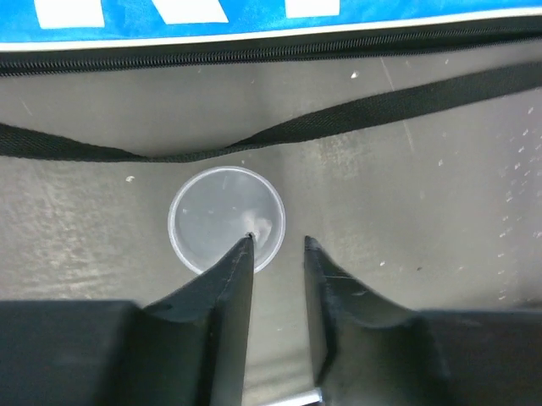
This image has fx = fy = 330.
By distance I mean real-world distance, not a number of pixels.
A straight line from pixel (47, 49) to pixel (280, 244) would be 15.8 centimeters long.
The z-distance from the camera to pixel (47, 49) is 15.4 centimeters.
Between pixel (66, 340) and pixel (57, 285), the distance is 18.6 centimeters.
